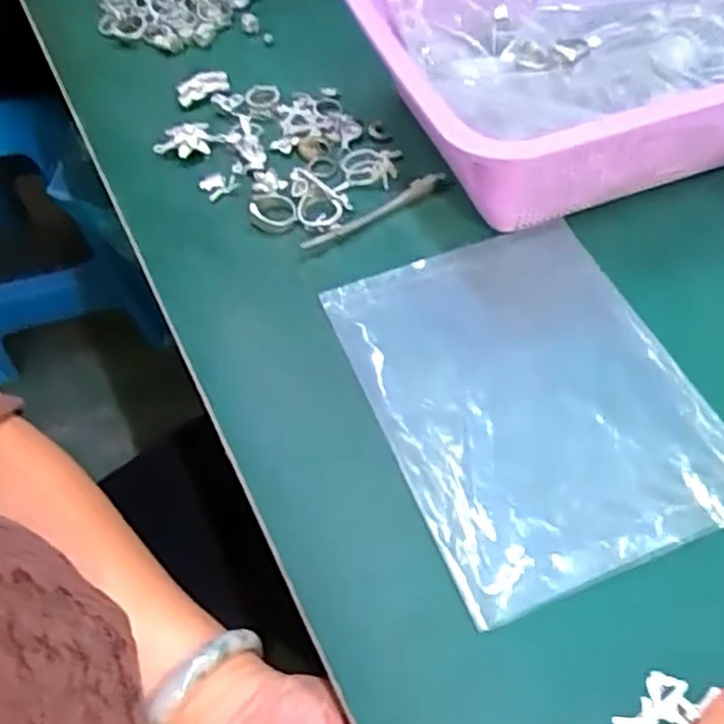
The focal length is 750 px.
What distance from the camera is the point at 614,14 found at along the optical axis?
18.28 inches

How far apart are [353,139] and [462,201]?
91 mm

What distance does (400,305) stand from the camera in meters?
0.40

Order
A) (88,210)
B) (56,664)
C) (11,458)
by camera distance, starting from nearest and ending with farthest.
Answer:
(56,664) → (11,458) → (88,210)

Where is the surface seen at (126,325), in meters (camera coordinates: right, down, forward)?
(-0.381, -0.057, 1.254)

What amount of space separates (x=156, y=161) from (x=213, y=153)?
0.04 m

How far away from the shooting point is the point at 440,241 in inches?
16.83

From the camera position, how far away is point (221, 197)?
468mm

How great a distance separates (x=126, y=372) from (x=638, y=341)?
1043 mm

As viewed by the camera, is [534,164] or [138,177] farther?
[138,177]

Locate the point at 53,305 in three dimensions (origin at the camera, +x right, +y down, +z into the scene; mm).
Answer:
(-493, -89, 1251)

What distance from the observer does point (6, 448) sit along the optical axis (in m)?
0.34

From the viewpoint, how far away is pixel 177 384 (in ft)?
4.13

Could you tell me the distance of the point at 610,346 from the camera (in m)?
0.37

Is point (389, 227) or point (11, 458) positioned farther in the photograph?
point (389, 227)

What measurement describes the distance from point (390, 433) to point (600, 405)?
0.337 feet

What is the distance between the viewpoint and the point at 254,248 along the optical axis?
440 millimetres

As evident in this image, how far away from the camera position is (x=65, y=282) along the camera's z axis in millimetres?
1234

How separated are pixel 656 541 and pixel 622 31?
318 mm

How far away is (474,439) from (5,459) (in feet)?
0.68

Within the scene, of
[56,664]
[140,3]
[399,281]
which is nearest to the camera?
[56,664]

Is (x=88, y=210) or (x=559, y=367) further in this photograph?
(x=88, y=210)

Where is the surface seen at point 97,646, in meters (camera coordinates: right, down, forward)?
(-0.084, 0.091, 0.239)
